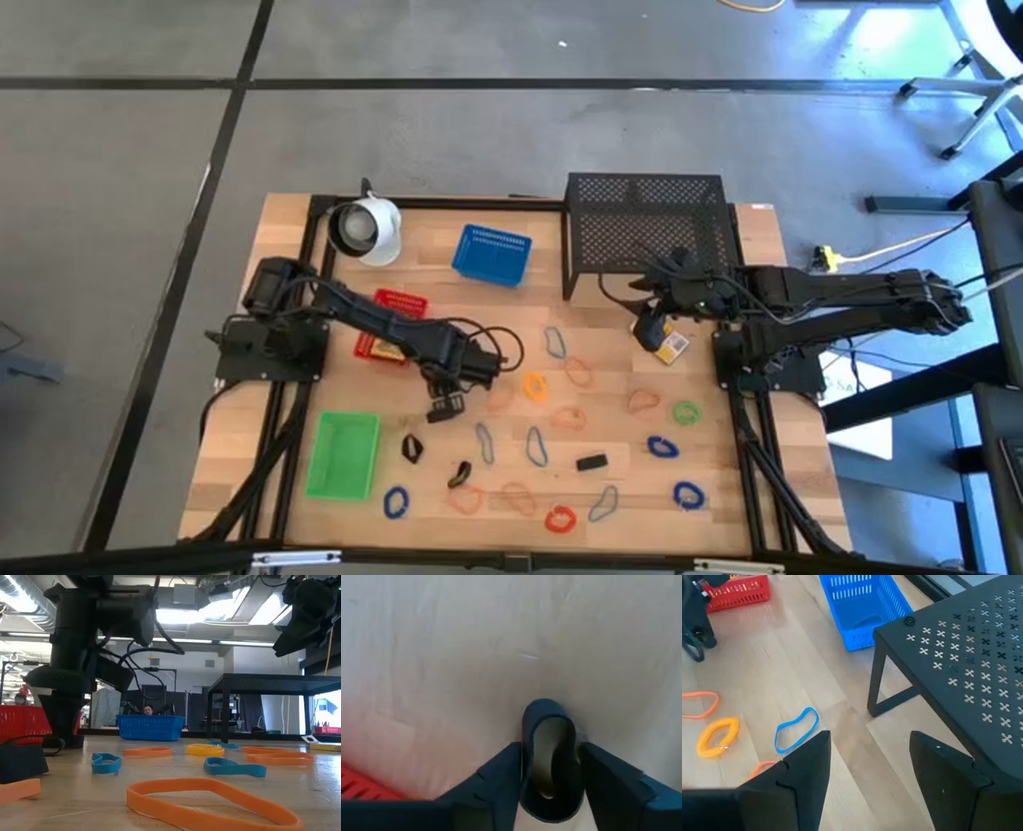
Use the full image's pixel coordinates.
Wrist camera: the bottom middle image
> Measure the gap from the fingertips to the dark looped clip at pixel <548, 760>. Report lengths in mm.
~4 millimetres.
